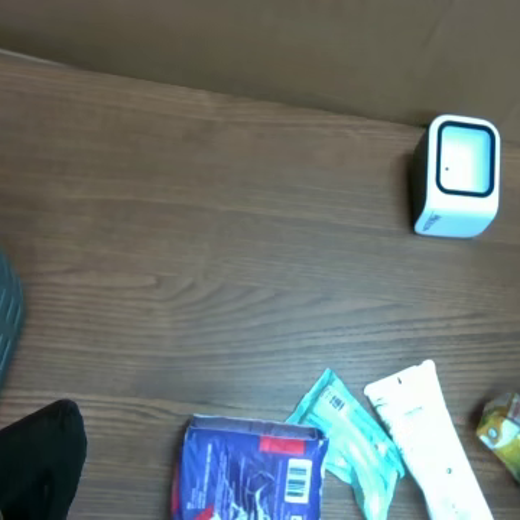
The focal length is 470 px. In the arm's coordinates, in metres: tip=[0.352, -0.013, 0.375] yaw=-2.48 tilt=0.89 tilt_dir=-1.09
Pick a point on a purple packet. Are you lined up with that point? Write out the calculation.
Purple packet: at (249, 477)
Going straight down, the gripper lands at: (233, 454)
Error right in the picture ≈ 0.013 m
Error up in the picture ≈ -0.017 m
Picture right, in the arm's axes = (cos(yaw), sin(yaw)) = (cos(-2.48), sin(-2.48)) = (-0.789, -0.614)
Picture up, in the arm's axes = (-sin(yaw), cos(yaw)) = (0.614, -0.789)
Move = error right × picture right + error up × picture up = 0.013 × (-0.789, -0.614) + (-0.017) × (0.614, -0.789) = (-0.021, 0.005) m
Goal = tip + move = (0.352, -0.013) + (-0.021, 0.005) = (0.331, -0.008) m
Distance to move = √((-0.021)² + 0.005²) = 0.022 m
Lined up (within 0.02 m)? 0.022 ≥ 0.02, so no
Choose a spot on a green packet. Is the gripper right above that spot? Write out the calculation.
Green packet: at (364, 462)
Going straight down, the gripper lands at: (233, 454)
Error right in the picture ≈ 0.122 m
Error up in the picture ≈ -0.004 m
Picture right, in the arm's axes = (cos(yaw), sin(yaw)) = (cos(-2.48), sin(-2.48)) = (-0.789, -0.614)
Picture up, in the arm's axes = (-sin(yaw), cos(yaw)) = (0.614, -0.789)
Move = error right × picture right + error up × picture up = 0.122 × (-0.789, -0.614) + (-0.004) × (0.614, -0.789) = (-0.099, -0.072) m
Goal = tip + move = (0.352, -0.013) + (-0.099, -0.072) = (0.253, -0.085) m
Distance to move = √((-0.099)² + (-0.072)²) = 0.122 m
Lined up (within 0.02 m)? 0.122 ≥ 0.02, so no
